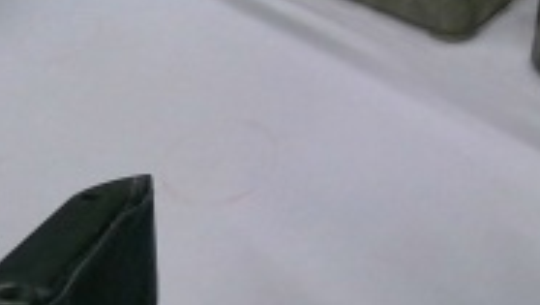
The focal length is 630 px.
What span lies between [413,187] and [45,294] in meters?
0.141

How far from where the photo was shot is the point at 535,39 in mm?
209

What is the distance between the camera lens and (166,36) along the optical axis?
273 mm

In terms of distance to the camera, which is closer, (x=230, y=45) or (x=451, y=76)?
(x=451, y=76)

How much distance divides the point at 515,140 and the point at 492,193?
0.023 m

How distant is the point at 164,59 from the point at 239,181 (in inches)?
3.13

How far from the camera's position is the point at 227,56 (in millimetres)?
254

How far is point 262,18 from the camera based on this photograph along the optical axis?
0.268 metres

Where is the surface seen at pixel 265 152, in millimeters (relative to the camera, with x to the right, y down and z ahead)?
(-1, 0, 213)

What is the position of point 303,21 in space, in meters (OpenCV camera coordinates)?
(0.014, -0.054, 0.261)

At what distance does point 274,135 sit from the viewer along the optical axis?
0.218m

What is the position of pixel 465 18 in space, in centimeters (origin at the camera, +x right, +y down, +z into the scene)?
(7.2, -4.9, 22.7)

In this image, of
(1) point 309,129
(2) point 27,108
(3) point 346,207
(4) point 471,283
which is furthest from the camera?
(2) point 27,108

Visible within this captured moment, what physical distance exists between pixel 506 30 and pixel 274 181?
108 millimetres

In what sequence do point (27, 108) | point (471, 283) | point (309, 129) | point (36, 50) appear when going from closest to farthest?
point (471, 283)
point (309, 129)
point (27, 108)
point (36, 50)

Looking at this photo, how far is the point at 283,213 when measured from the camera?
193mm

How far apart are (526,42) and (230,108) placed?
11.1cm

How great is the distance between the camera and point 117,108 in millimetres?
244

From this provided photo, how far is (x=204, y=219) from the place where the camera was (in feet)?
0.648

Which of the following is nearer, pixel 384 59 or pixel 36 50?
pixel 384 59

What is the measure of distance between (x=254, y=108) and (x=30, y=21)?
134mm

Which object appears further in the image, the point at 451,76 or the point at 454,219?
the point at 451,76

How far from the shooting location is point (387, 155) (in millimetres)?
201
